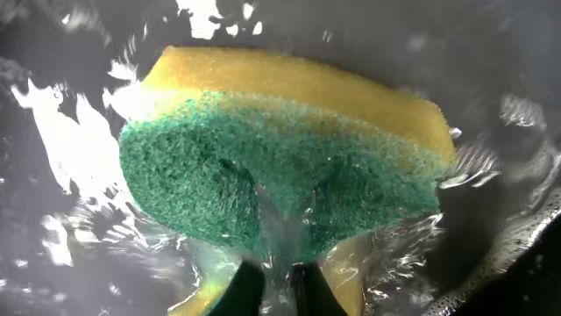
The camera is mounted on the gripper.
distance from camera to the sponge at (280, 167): 7.3 cm.
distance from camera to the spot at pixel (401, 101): 7.5 cm.
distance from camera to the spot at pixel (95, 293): 11.7 cm.
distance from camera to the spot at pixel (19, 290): 11.7 cm.
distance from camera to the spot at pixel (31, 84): 8.2 cm.
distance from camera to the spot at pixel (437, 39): 7.3 cm.
